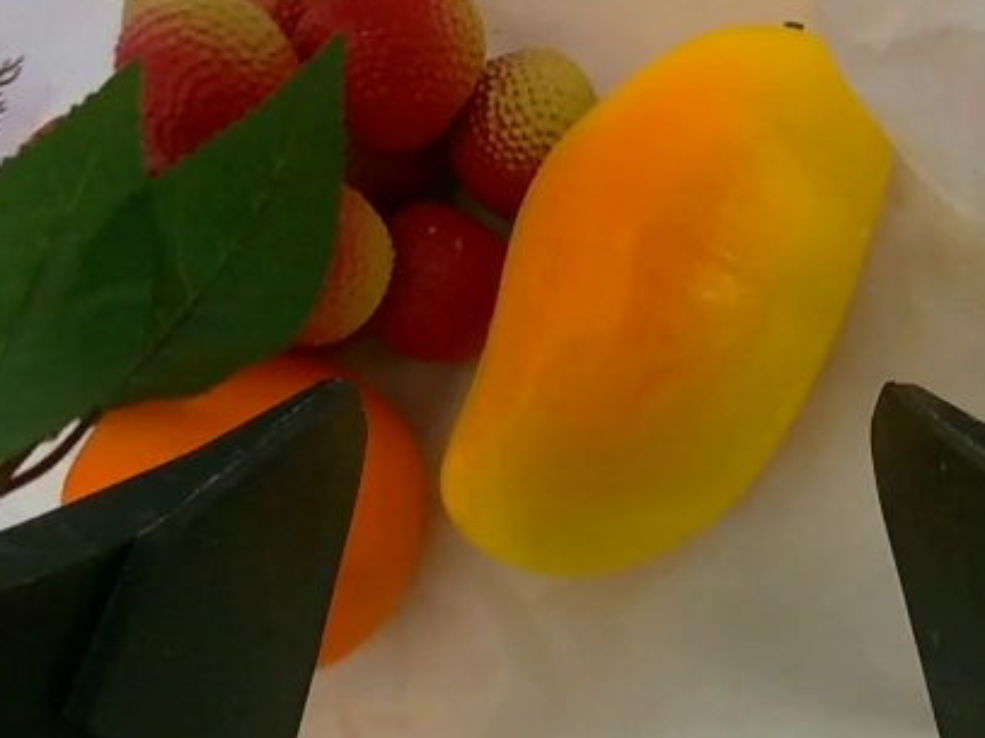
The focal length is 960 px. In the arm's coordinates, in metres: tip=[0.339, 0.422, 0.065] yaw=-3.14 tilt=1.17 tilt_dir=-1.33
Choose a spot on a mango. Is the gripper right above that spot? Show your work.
Mango: at (671, 289)
Going straight down, the gripper lands at: (668, 416)
Offset right in the picture ~ 0.004 m
Offset up in the picture ~ 0.021 m
Picture right, in the arm's axes = (cos(yaw), sin(yaw)) = (cos(-3.14), sin(-3.14)) = (-1.000, -0.002)
Picture up, in the arm's axes = (-sin(yaw), cos(yaw)) = (0.002, -1.000)
Move = offset right * picture right + offset up * picture up = 0.004 * (-1.000, -0.002) + 0.021 * (0.002, -1.000) = (-0.004, -0.021) m
Target = tip + move = (0.339, 0.422) + (-0.004, -0.021) = (0.335, 0.401) m
Distance to move = sqrt((-0.004)**2 + (-0.021)**2) = 0.021 m
Lined up (within 0.02 m)? 0.021 >= 0.02, so no
